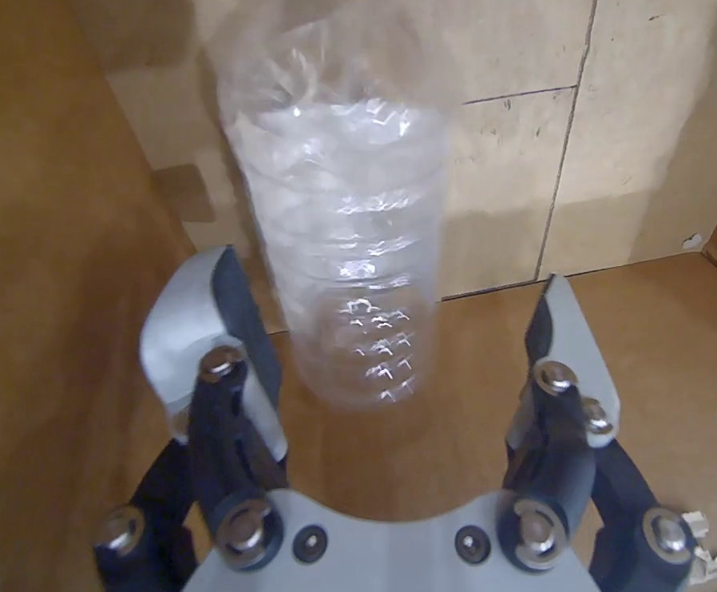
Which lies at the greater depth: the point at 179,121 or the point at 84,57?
The point at 179,121

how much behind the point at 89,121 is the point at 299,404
7.4 centimeters

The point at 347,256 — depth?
13.1 centimeters

